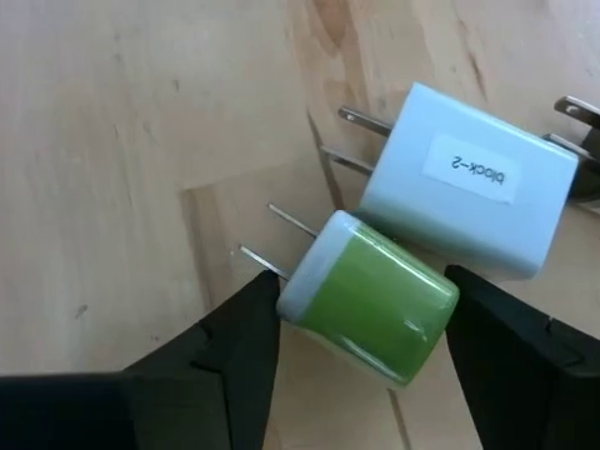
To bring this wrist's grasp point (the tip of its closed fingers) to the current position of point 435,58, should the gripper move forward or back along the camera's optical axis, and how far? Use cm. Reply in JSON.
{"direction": "forward", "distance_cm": 1.9}

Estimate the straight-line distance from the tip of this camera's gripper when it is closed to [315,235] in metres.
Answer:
0.023

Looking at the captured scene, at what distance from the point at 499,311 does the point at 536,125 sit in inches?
2.95

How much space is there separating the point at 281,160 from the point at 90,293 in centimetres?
6.8

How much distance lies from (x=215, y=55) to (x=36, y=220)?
7.4cm

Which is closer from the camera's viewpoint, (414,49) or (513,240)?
(513,240)

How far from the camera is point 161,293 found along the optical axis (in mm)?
120

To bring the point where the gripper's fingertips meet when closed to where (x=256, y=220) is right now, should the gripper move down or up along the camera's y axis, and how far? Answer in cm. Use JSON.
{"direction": "up", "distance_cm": 1.9}

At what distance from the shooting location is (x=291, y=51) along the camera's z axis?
13.1cm

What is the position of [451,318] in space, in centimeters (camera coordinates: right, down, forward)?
(3.5, 2.1, 9.1)

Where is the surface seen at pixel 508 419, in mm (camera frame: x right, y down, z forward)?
(38, 35, 70)

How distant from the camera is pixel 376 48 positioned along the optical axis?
0.424ft

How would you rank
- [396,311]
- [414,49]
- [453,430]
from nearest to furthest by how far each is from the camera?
[396,311]
[453,430]
[414,49]

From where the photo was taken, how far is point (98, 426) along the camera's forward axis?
0.037 meters

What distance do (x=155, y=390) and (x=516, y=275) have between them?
0.287 ft

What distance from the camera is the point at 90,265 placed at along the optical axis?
0.405 ft

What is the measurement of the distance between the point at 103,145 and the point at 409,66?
99 mm

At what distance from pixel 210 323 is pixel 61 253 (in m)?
0.073

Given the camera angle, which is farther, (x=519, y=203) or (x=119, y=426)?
(x=519, y=203)

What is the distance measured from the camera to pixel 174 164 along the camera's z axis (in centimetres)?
12.7

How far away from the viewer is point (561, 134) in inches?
4.69

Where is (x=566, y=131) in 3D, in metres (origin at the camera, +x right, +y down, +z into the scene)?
(0.083, -0.029, 0.119)

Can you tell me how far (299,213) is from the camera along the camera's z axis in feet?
0.398

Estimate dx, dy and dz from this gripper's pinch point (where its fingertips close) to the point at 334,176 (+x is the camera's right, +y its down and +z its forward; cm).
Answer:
(-0.9, -3.2, 1.4)

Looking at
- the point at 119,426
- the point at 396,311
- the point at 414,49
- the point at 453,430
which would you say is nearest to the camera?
the point at 119,426

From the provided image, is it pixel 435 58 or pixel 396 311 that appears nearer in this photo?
pixel 396 311

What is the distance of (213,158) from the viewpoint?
0.415 ft
